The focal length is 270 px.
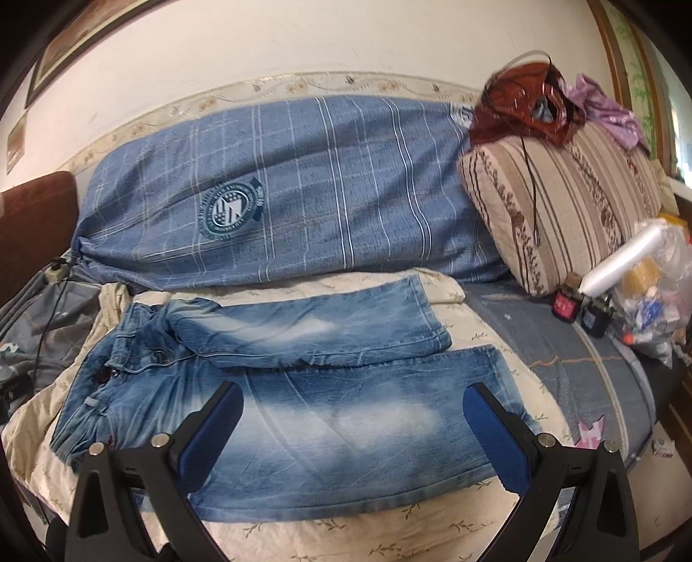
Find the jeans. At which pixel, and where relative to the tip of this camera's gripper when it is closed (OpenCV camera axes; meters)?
(302,389), offset (-0.055, 0.057, 0.151)

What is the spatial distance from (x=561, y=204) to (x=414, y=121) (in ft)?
1.231

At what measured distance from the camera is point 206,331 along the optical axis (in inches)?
12.00

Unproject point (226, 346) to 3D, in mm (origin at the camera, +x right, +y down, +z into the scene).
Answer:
(-152, 52, 296)

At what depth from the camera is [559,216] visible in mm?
356

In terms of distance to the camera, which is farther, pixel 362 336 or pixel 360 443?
pixel 362 336

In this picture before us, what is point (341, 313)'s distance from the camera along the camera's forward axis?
0.414 m

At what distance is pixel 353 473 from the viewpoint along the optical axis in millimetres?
196

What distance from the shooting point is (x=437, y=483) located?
0.597 feet

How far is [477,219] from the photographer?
520 mm

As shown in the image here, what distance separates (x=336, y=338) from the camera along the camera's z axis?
1.155 ft

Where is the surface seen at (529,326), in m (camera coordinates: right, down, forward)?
(0.301, 0.037, 0.375)

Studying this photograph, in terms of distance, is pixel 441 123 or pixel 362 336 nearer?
pixel 362 336

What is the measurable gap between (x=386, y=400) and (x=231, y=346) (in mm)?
193

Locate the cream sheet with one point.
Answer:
(475, 522)

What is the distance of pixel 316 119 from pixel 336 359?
0.510 meters

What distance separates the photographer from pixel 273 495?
0.179 meters

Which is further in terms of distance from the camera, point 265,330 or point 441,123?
point 441,123

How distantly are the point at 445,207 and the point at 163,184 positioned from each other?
25.59 inches
